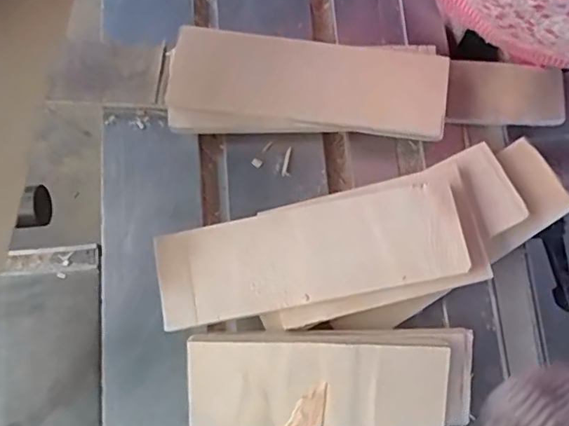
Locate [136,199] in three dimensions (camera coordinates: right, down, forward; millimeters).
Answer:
(-127, -12, 464)

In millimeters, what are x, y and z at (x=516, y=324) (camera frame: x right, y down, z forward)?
(186, 90, 422)

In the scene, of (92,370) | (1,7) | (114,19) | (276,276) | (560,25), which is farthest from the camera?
(114,19)

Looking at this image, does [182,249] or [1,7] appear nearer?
[1,7]

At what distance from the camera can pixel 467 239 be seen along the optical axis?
0.385 m

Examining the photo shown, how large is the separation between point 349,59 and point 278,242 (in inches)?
6.71

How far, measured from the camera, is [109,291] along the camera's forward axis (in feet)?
1.450

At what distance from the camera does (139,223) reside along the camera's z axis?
0.457 metres

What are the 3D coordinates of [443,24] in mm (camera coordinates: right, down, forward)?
(146, -172, 482)

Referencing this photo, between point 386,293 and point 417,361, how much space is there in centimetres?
5.3

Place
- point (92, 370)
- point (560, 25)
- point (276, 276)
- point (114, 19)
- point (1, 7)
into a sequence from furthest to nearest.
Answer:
point (114, 19), point (92, 370), point (276, 276), point (1, 7), point (560, 25)

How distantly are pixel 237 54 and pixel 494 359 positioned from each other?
0.324 metres

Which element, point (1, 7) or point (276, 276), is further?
point (276, 276)

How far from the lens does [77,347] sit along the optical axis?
1.435 ft

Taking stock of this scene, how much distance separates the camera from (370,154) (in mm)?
467

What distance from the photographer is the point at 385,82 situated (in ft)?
1.427

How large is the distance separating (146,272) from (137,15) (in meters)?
0.238

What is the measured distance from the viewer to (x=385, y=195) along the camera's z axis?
0.394 m

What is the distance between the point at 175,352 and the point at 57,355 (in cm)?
9.4

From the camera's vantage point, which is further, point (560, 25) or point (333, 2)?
point (333, 2)

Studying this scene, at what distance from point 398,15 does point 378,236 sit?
23.1 cm

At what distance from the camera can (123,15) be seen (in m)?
0.499

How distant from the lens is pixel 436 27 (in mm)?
483
